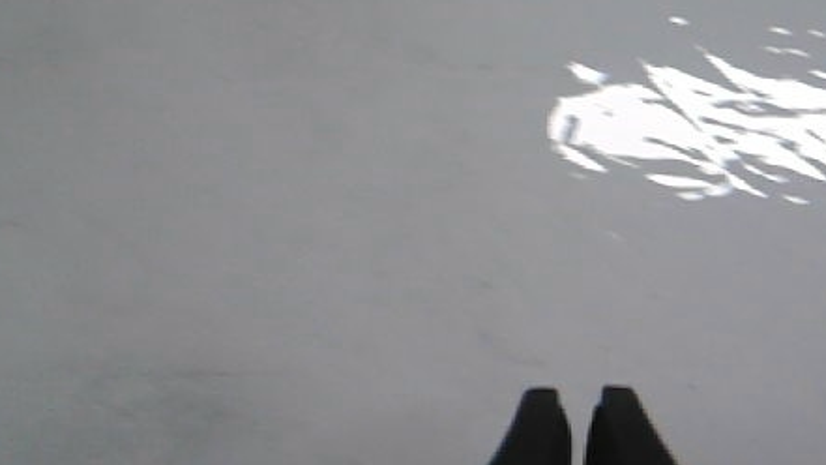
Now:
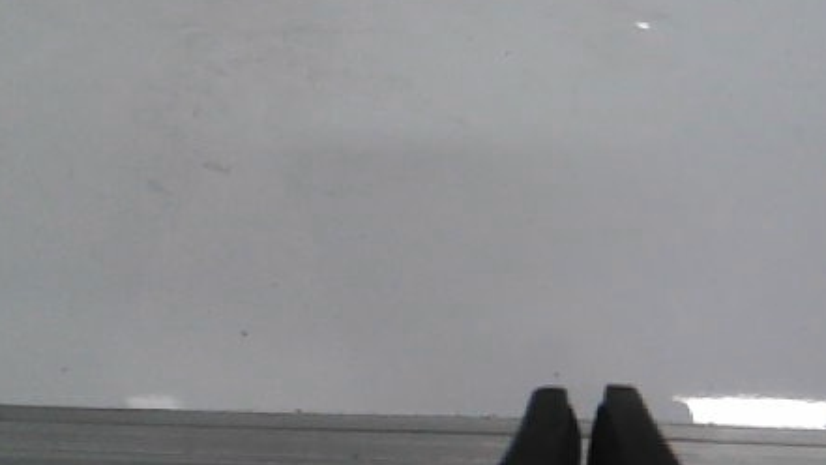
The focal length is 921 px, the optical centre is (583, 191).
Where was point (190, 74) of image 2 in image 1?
[94, 415]
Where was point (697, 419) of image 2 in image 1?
out of view
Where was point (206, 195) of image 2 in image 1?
out of view
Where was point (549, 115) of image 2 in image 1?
[431, 452]
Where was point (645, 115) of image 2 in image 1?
hidden
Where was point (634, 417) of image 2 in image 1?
on the gripper
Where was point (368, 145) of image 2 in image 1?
out of view
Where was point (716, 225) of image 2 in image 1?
out of view
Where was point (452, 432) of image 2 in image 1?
out of view
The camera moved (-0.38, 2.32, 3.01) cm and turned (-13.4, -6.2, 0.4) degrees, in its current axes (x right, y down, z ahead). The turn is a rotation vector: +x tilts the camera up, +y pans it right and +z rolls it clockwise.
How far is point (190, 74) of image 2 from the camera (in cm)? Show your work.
Same point in image 1: (94, 415)
Lens distortion: small
Without the rotation = (94, 415) rotated by (13.4, 6.2, -0.4) degrees = (228, 193)
Shift in y = 193 - 74 = 119 px
Pixels from centre = 193 - 191 = 2 px
Depth = (focal length * move down - pixels from centre * move ahead) / shift = (921 * 2.32 - 2 * 3.01) / 119 = (2136.72 - 6.02) / 119 = 2130.7 / 119 = 17.9 cm
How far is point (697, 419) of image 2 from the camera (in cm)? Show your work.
Same point in image 1: out of view, so can't triangulate
Estimated depth ≈ 16.9 cm
